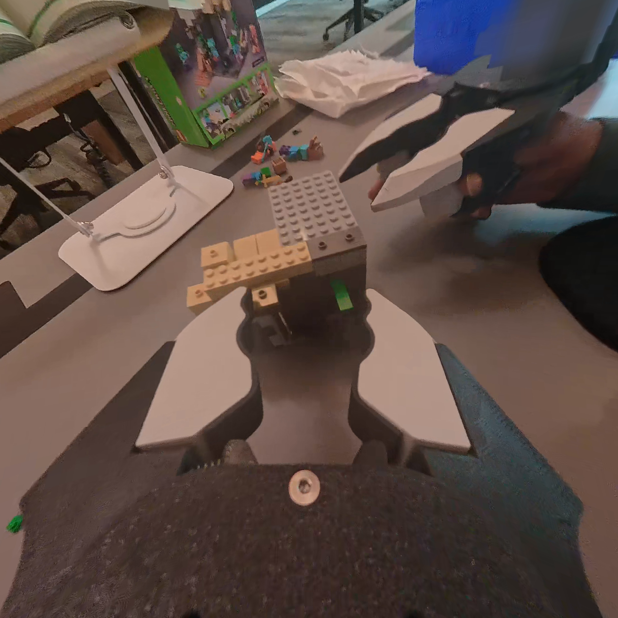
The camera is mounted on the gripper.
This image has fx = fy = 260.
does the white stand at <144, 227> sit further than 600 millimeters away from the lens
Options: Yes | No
No
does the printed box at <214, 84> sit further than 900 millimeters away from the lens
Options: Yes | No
No
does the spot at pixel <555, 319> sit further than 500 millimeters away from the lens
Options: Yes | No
No
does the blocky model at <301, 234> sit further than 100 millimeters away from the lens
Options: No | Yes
Yes
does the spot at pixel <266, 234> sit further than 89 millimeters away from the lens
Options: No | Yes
Yes
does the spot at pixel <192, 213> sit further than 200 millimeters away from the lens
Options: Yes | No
Yes
